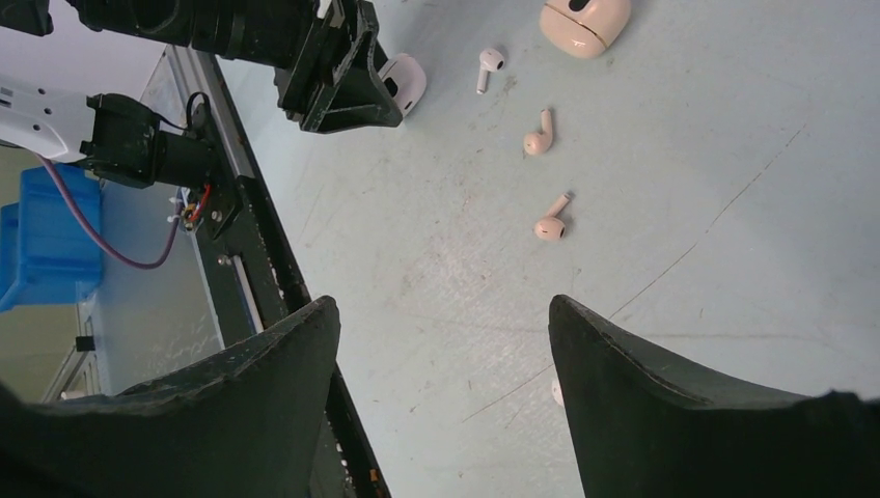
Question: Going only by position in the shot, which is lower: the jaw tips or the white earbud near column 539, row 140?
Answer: the jaw tips

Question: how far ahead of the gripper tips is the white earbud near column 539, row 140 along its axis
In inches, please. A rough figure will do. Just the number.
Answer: 6

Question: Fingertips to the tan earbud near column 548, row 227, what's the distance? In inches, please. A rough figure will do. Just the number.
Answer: 6

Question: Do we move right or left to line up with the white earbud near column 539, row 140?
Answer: right

